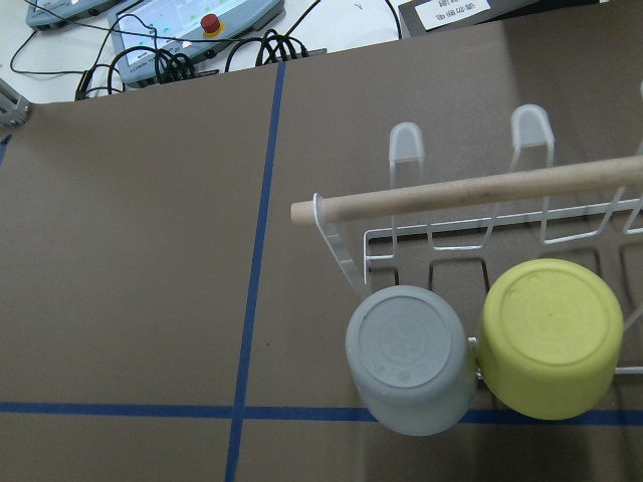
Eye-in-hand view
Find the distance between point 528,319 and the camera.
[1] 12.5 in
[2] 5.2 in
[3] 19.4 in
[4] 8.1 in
4
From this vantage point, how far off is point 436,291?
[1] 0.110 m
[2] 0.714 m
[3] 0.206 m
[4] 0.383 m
4
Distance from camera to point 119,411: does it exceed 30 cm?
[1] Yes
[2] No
1
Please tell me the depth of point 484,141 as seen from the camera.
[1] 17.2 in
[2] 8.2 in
1
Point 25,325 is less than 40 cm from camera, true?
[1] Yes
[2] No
2
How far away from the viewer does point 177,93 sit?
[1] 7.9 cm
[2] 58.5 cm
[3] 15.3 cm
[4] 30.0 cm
2
